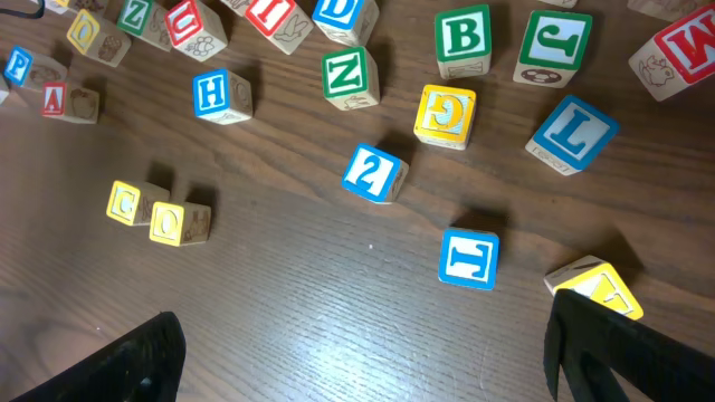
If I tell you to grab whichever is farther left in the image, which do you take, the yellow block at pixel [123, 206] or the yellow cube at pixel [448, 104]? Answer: the yellow block
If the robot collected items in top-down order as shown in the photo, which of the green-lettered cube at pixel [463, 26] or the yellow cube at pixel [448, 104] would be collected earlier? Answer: the green-lettered cube
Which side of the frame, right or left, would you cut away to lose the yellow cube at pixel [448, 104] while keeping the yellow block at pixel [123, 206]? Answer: right
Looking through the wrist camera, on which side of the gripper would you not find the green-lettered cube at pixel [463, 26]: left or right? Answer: left
